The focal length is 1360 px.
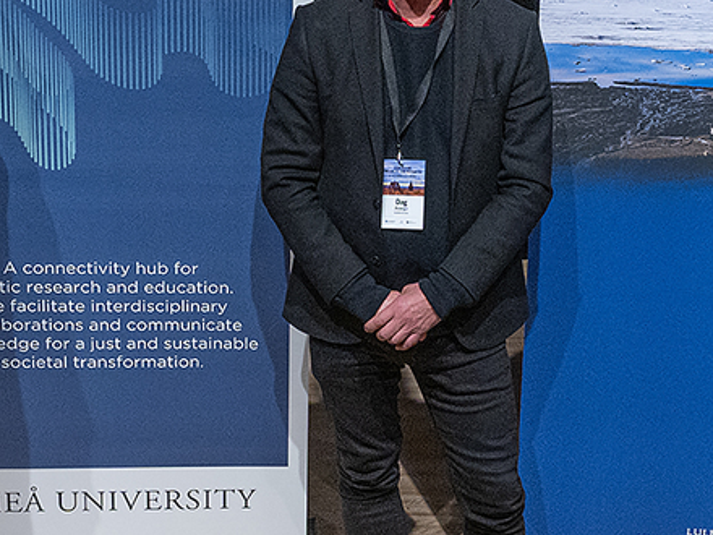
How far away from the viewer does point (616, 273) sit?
9.24 feet

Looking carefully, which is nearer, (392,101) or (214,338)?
(392,101)

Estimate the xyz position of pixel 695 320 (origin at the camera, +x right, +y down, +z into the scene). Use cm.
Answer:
(71, 11, 282)

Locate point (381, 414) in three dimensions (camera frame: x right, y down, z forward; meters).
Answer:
(0.05, 0.28, 2.72)

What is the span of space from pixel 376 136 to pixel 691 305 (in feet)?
2.61

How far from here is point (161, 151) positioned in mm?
2879

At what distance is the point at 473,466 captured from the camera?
105 inches

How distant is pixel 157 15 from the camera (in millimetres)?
2799

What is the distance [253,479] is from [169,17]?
3.28 feet

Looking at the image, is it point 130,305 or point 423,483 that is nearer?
point 130,305

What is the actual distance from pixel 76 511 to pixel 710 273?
1447mm

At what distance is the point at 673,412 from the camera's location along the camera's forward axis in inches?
113

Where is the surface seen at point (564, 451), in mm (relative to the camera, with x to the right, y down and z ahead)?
(451, 401, 2960)

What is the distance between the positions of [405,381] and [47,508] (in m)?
1.75

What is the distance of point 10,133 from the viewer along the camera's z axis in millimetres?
2889

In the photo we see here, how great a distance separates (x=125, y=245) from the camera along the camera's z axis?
294 centimetres

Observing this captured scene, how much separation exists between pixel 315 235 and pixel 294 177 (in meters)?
0.12

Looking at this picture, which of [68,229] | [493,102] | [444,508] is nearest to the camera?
[493,102]

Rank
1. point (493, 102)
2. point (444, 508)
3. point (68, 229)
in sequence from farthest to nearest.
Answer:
point (444, 508)
point (68, 229)
point (493, 102)

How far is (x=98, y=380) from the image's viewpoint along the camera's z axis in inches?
119

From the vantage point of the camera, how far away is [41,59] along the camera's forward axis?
2.83m

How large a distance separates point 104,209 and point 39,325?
0.92 feet
